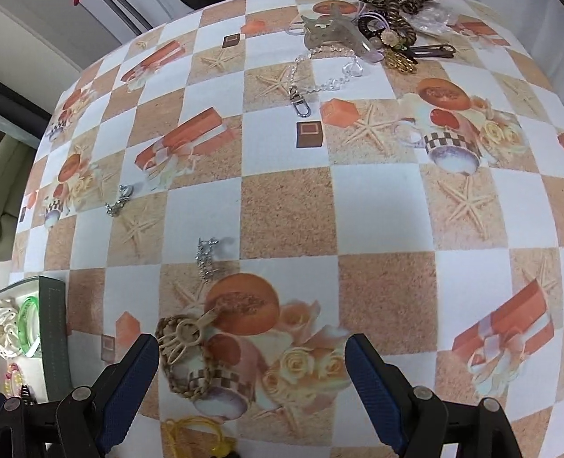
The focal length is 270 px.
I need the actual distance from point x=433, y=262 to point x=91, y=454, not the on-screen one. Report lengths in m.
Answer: 0.191
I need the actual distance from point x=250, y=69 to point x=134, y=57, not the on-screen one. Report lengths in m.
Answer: 0.220
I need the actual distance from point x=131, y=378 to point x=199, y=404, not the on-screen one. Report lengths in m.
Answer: 0.116
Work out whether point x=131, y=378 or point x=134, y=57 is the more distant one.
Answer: point x=134, y=57
